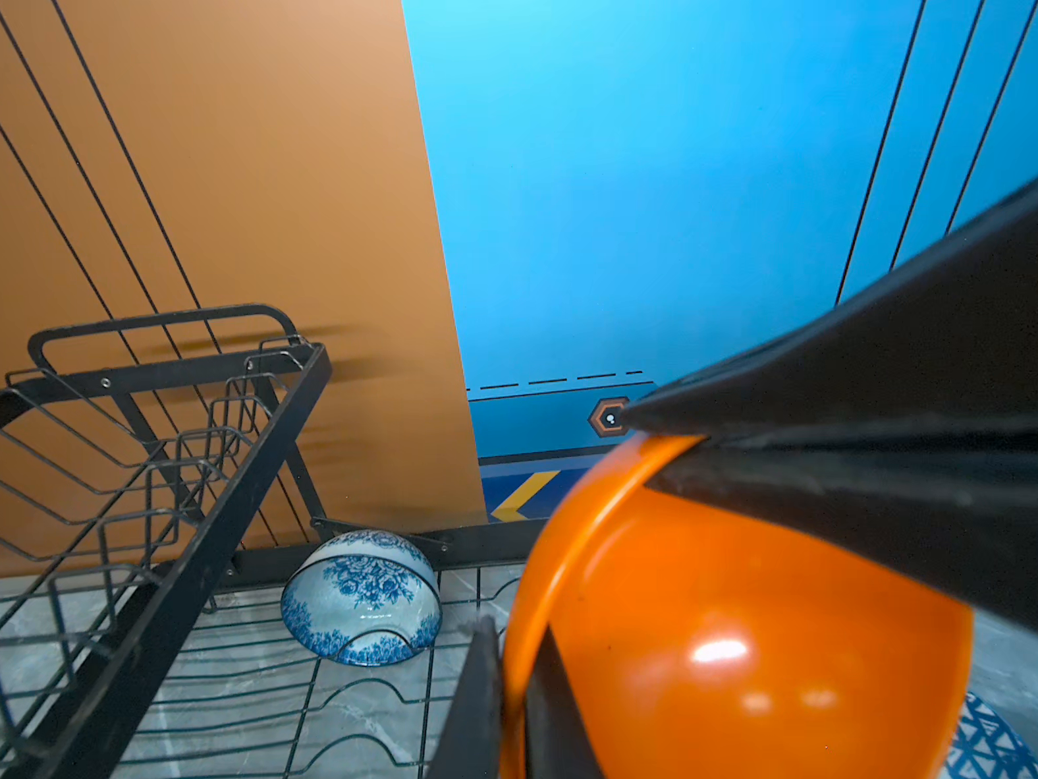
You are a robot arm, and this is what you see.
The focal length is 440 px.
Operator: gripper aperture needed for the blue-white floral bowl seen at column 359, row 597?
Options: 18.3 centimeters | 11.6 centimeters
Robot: 11.6 centimeters
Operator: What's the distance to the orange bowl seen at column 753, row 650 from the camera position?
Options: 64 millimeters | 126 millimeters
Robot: 126 millimeters
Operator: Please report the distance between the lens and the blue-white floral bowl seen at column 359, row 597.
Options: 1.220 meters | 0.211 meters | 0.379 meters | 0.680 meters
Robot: 0.379 meters
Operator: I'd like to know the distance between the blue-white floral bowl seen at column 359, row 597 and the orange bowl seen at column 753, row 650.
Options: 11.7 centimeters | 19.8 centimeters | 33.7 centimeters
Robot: 33.7 centimeters
